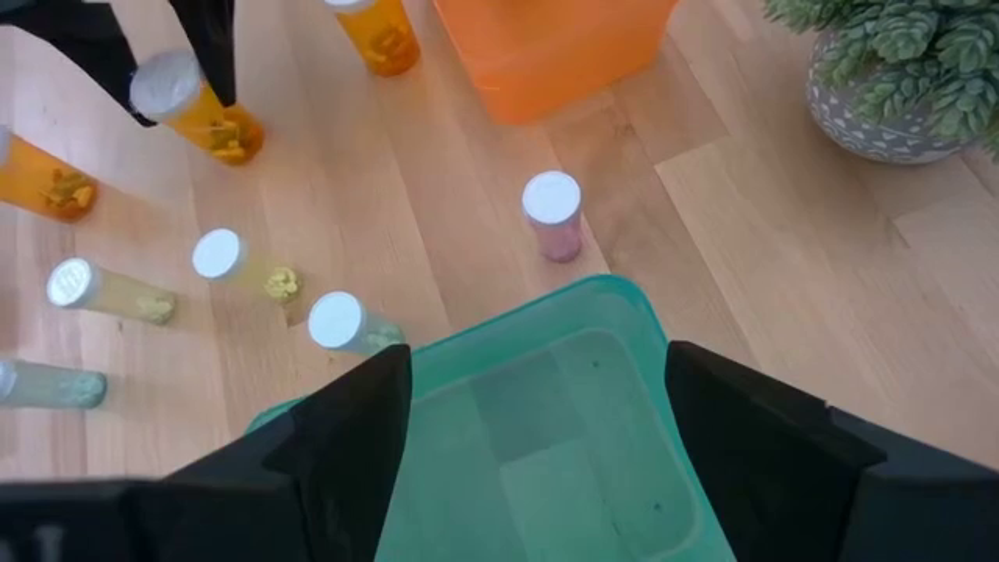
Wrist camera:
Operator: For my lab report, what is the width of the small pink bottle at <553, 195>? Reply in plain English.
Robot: To fit around the small pink bottle at <553, 195>, the fingers should spread 2.4 cm.
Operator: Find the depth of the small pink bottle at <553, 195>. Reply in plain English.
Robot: The depth of the small pink bottle at <553, 195> is 23.0 cm.
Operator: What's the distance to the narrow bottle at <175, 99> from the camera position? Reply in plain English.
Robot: In this image, the depth of the narrow bottle at <175, 99> is roughly 28.6 cm.
